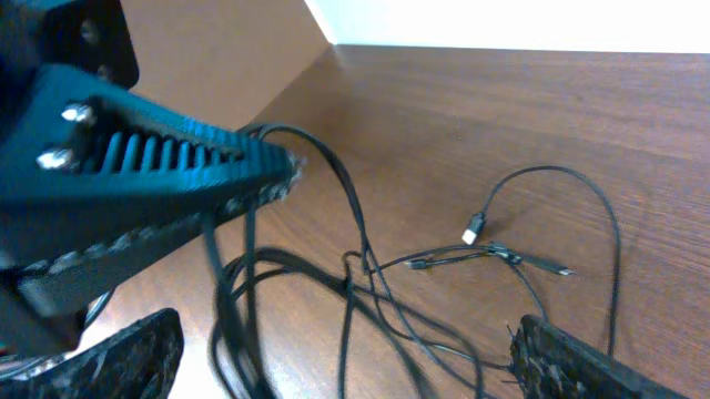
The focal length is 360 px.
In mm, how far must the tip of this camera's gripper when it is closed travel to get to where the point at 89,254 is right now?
74

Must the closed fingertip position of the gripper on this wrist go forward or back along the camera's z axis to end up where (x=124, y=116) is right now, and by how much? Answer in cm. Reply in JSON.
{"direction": "forward", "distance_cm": 2.0}

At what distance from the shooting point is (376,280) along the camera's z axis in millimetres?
392

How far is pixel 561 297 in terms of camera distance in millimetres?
297

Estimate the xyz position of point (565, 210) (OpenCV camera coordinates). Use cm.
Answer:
(20.4, 1.1, 34.3)

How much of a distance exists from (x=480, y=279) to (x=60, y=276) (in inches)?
12.60

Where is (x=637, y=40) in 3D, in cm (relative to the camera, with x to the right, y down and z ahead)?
(33.2, -18.5, 41.5)

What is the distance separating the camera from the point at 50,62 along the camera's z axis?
129 mm

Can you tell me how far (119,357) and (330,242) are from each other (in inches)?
15.47

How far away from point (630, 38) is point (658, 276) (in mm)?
301

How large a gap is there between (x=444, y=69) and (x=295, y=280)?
412 millimetres

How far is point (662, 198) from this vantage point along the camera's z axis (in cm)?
30.9

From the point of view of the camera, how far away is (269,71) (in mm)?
797

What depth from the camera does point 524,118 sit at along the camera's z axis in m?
0.442

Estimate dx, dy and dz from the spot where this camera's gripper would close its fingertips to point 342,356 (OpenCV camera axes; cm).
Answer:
(-0.9, 12.1, 26.1)

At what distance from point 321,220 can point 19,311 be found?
40.2 cm

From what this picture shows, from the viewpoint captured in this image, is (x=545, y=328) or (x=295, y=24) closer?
(x=545, y=328)

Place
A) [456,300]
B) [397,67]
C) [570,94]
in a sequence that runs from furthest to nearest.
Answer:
[397,67]
[570,94]
[456,300]

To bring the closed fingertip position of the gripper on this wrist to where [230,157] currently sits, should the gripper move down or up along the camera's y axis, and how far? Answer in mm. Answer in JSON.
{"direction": "up", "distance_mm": 48}

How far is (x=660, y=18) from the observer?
385 millimetres

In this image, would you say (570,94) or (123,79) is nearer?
(123,79)

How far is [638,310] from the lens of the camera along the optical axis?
0.877 feet

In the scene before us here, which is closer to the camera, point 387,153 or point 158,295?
point 387,153

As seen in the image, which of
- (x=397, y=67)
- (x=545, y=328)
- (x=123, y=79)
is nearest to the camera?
(x=545, y=328)

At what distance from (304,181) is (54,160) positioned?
48.0 cm

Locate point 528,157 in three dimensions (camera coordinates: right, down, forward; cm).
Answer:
(19.8, -4.6, 40.2)

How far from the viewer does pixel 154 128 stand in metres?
0.116
